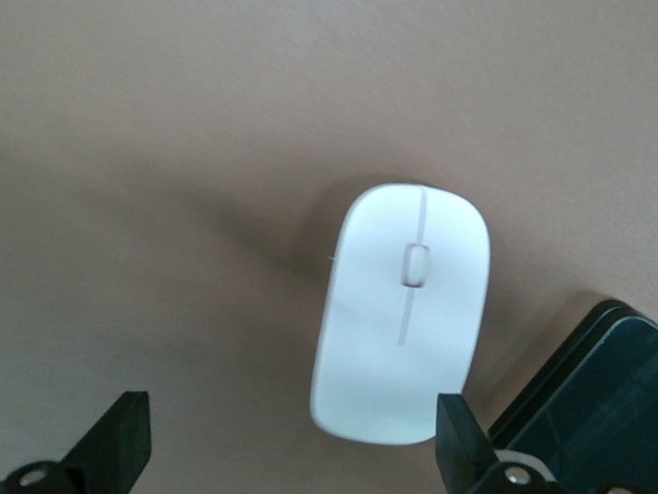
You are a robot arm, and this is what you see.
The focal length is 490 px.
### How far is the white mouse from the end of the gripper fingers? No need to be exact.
59 millimeters.

